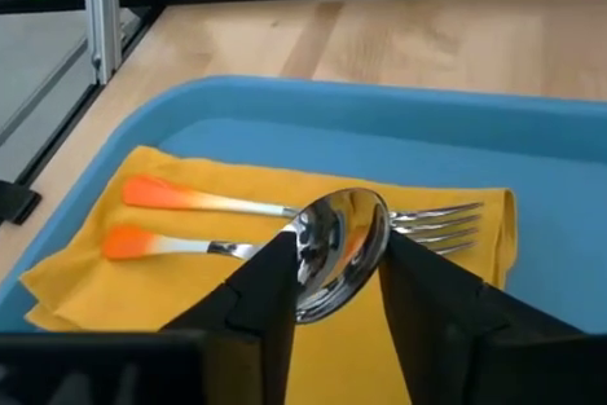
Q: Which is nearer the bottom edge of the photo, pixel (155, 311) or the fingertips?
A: pixel (155, 311)
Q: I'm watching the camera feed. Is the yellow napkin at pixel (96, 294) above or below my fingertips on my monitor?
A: below
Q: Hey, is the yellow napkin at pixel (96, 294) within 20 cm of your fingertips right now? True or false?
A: true
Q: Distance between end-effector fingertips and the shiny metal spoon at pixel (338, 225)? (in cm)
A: 0.9 cm
